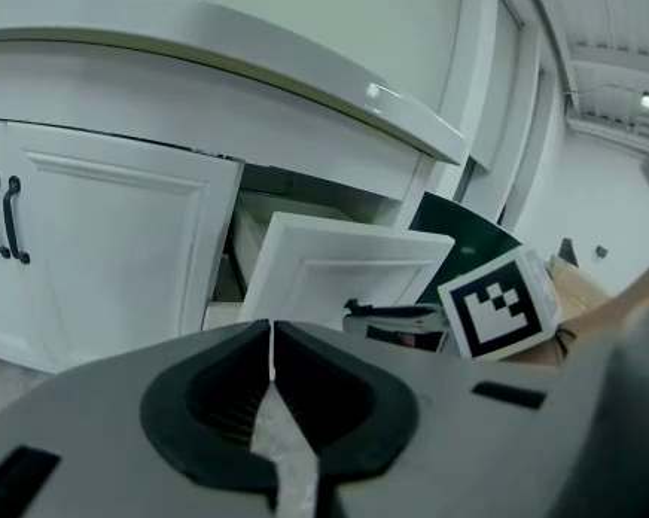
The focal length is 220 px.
camera-to-pixel 301,118 distance: 23.6 centimeters.
depth reading for pixel 197,253: 27.1 centimeters.
the closed cabinet doors located at 76,247 depth from viewpoint: 18.0 centimeters.
pixel 416,26 or pixel 94,90 farther away: Pixel 416,26.
